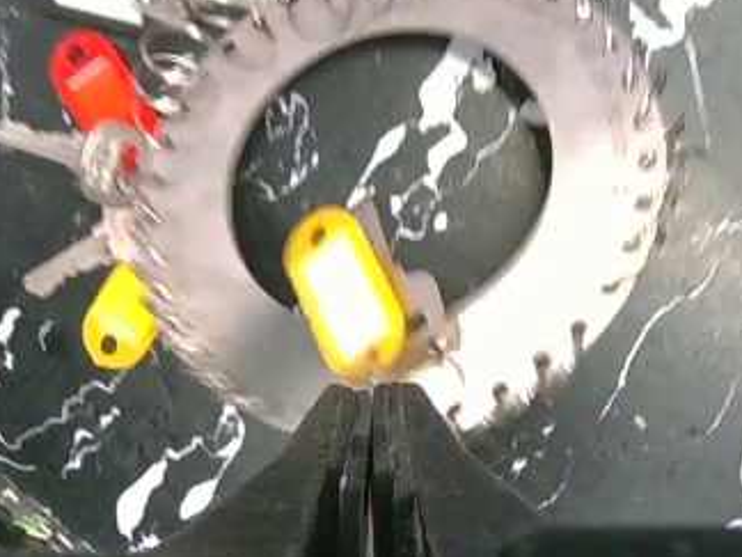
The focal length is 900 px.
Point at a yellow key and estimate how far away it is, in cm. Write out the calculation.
Location: (120, 324)
Opposite edges: (90, 305), (154, 336)
Span in the image = √((154 - 90)² + (336 - 305)²) = 71 px
Actual span ≈ 2.2 cm
Distance = focal length · actual span / span in the image = 900 · 2.2 / 71 = 27.9 cm
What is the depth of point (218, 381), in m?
0.25
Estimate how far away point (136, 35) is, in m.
0.27
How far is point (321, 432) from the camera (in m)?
0.12
